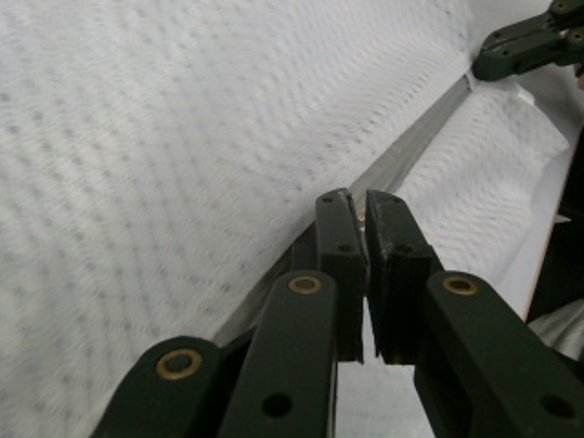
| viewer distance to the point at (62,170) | 11 cm |
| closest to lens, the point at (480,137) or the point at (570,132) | the point at (480,137) |
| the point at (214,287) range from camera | 11 cm |
